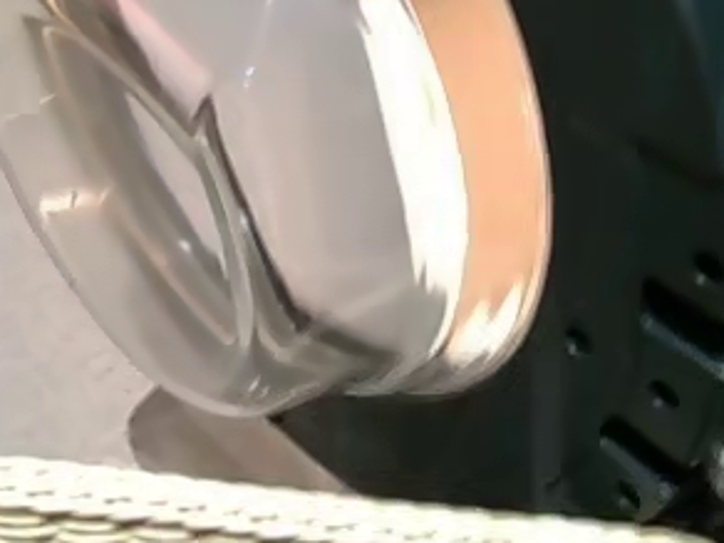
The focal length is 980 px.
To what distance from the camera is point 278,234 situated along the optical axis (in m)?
0.33

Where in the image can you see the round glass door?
(246, 70)

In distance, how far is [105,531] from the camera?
1.037ft

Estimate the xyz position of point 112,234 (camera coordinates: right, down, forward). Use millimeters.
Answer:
(-105, -16, 403)

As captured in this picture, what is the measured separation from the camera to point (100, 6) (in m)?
0.34

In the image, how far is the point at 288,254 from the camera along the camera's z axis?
1.096ft

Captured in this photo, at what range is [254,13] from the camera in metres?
0.30

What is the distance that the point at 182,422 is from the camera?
810mm

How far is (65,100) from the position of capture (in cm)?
39.5

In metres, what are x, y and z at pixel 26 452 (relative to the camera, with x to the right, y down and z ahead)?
(-0.269, 0.144, 0.776)

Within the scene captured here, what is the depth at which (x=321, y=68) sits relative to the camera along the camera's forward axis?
301mm
